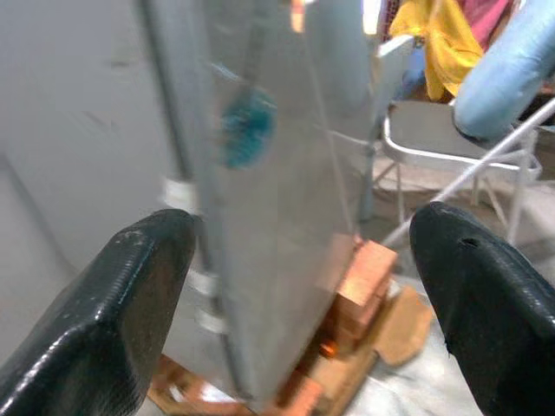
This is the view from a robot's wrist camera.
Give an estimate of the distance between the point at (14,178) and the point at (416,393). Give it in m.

0.943 m

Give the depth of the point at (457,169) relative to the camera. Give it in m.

0.883 m

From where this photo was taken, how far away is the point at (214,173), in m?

0.314 m

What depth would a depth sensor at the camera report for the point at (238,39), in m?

0.286 m

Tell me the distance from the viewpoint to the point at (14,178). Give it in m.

0.609 m

